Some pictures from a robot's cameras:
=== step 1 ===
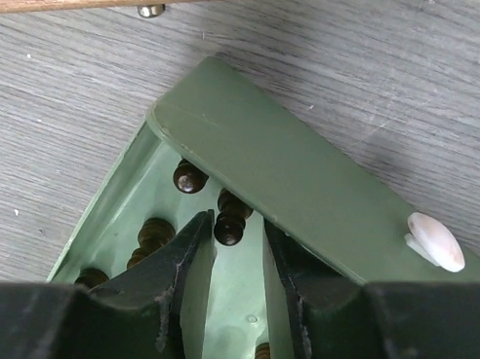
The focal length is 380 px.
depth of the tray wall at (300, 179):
4.1 inches
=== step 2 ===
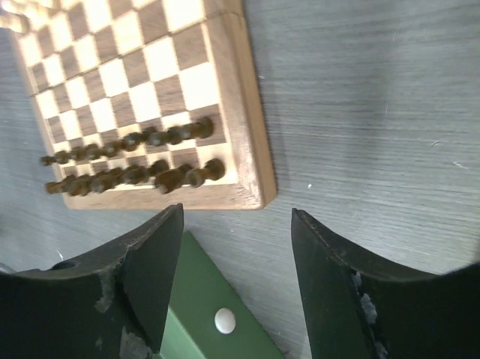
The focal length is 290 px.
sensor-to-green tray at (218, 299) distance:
11.0 inches
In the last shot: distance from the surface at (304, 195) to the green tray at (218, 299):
5.3 inches
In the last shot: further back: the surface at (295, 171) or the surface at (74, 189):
the surface at (74, 189)
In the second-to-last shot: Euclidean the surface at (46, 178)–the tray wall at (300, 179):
4.8 inches
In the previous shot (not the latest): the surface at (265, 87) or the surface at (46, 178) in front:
the surface at (265, 87)
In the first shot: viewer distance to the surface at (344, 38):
4.9 inches
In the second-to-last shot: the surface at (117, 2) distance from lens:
4.2 inches
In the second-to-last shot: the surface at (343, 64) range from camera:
5.1 inches
